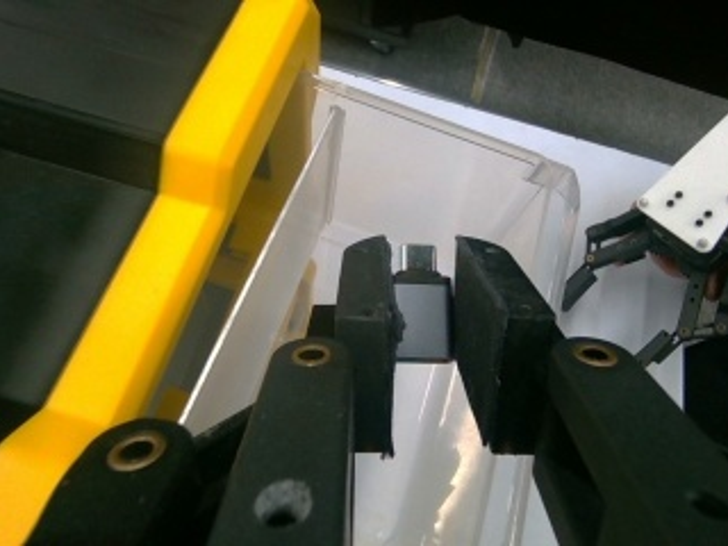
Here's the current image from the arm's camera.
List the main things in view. A black gripper, a small grey adapter with a metal connector, a clear plastic bin, a yellow-framed black object and part of another robotic gripper.
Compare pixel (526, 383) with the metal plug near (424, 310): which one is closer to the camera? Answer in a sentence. Pixel (526, 383) is the nearer one.
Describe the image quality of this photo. Slightly soft and grainy.
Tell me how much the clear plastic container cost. Can't tell from the photo.
